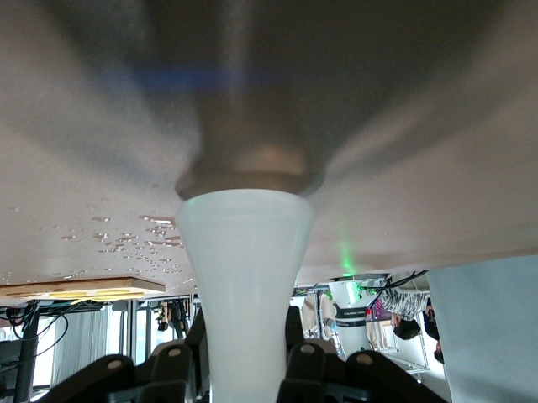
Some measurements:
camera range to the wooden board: 54.4cm.
